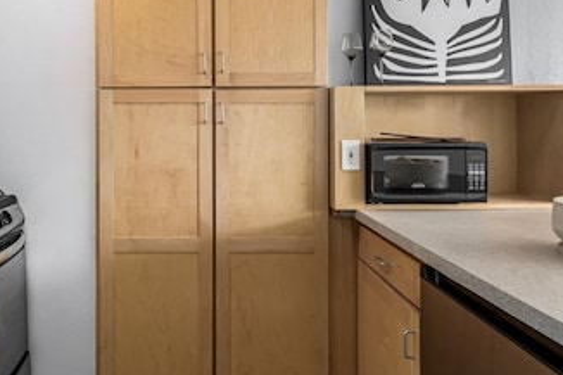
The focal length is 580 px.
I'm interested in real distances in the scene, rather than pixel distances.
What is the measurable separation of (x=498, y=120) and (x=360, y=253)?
99 centimetres

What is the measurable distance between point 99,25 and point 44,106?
41cm

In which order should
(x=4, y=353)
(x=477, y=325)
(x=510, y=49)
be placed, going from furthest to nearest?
1. (x=510, y=49)
2. (x=4, y=353)
3. (x=477, y=325)

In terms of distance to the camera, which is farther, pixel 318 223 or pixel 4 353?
pixel 318 223

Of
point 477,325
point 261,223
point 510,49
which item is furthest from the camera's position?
point 510,49

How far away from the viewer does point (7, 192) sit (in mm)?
2305

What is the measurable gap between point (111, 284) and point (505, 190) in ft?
6.08

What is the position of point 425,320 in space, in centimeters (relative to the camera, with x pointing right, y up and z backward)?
(40, -37, -176)

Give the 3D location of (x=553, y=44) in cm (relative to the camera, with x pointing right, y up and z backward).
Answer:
(131, 71, -297)

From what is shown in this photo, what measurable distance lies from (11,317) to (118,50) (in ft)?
3.61

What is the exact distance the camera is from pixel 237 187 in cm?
239

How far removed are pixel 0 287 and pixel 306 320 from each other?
1.20m

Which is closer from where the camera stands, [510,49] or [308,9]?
[308,9]

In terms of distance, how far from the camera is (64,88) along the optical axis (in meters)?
2.30

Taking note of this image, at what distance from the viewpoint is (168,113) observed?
90.8 inches

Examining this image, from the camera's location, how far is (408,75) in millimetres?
2782

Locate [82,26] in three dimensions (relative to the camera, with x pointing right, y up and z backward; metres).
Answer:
(-0.83, 0.67, -2.28)

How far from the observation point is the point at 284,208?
2.42m

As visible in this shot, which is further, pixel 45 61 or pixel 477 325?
pixel 45 61

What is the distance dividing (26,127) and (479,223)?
69.7 inches

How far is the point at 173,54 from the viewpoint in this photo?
2.27m

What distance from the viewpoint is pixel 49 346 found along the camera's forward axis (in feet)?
7.81

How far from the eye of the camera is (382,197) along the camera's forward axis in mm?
2416
